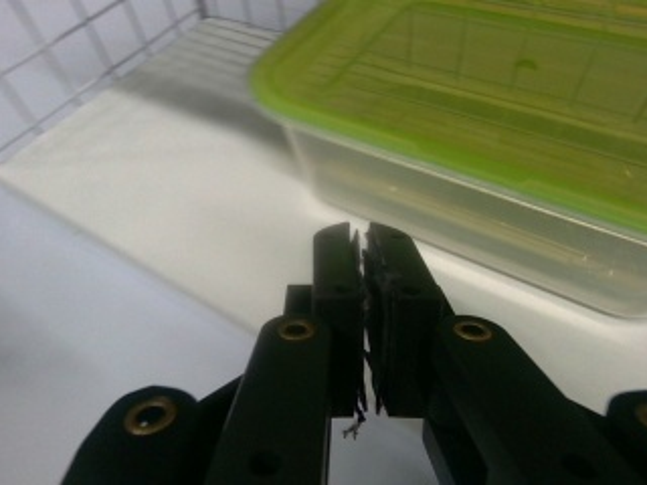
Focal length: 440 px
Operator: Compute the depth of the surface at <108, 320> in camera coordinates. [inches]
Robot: Around 6.3 inches.
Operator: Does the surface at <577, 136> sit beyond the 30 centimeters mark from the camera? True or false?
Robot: False.
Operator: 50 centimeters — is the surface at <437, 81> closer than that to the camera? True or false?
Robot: True.
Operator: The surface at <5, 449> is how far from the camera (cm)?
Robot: Estimated at 13.5 centimeters.
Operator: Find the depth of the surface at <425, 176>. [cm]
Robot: Roughly 13.3 centimeters from the viewpoint.
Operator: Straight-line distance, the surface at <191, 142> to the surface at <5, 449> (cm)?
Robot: That's roughly 13.3 centimeters.
